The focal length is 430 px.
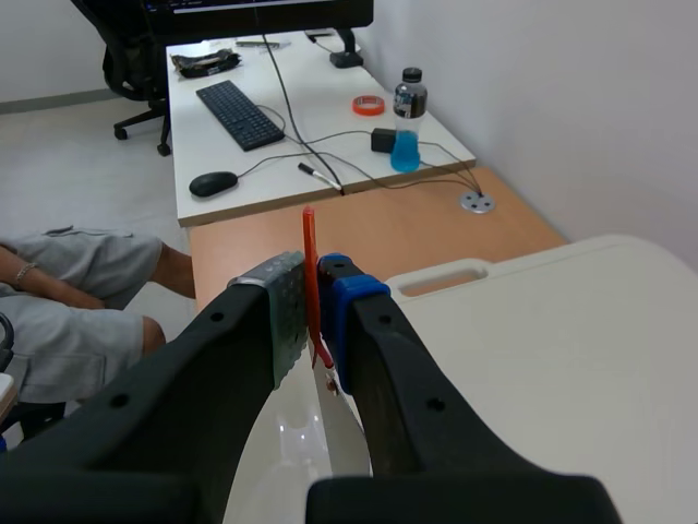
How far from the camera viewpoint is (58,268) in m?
1.021

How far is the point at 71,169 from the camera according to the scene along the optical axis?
2278 millimetres

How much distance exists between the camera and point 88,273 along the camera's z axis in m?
1.063

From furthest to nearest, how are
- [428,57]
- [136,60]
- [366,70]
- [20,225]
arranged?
[136,60] → [20,225] → [366,70] → [428,57]

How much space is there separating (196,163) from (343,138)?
1.197 ft

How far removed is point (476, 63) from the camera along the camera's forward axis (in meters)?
0.966

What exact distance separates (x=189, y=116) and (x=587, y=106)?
0.990 metres

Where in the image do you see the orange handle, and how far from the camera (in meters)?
[310,269], 0.122 meters

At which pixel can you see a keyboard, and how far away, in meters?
(238,111), 1.171 meters

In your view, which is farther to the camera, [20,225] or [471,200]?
[20,225]

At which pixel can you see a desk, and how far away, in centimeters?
[316,88], 130.4 centimeters

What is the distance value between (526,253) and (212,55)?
1.237 metres

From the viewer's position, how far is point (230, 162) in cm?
101.7

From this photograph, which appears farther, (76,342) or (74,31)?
(74,31)

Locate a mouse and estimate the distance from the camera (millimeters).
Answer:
(213, 183), 923 millimeters

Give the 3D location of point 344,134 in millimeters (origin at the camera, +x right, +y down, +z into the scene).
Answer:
(-29, -322, 1103)

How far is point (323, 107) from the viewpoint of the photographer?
1.218m

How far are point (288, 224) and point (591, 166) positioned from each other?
569 mm

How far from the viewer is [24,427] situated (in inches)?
40.46

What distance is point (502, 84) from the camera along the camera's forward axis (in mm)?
901

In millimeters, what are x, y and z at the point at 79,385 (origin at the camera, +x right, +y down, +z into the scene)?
(-572, 262, 873)
